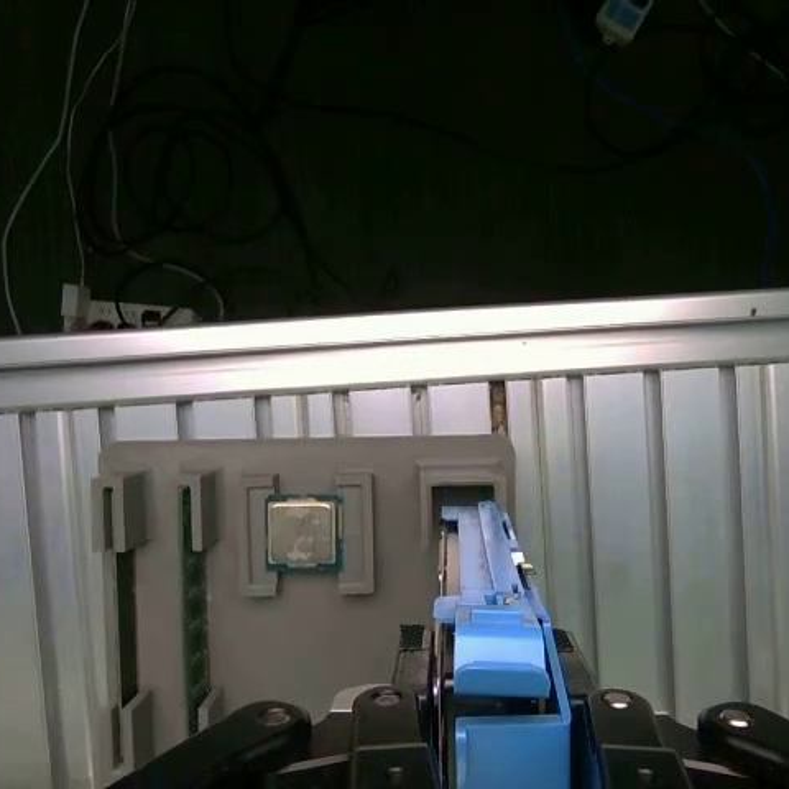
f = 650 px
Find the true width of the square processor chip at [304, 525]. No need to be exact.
0.03 m.

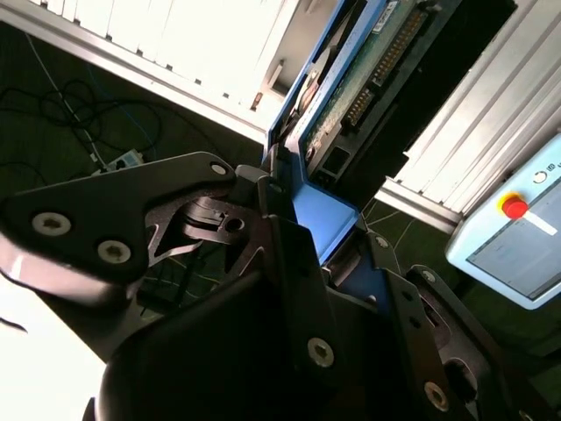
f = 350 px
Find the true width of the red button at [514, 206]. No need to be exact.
0.03 m.

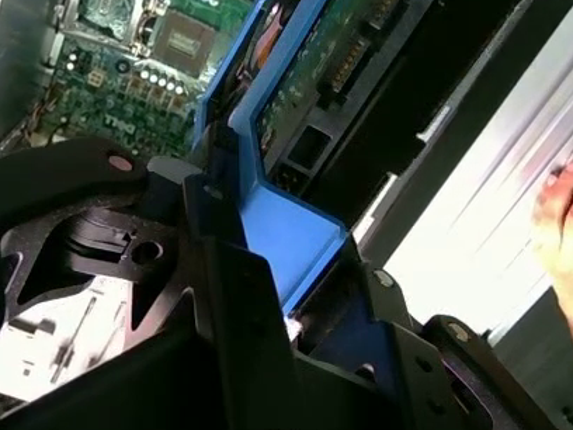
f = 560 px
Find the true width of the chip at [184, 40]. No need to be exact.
0.04 m.

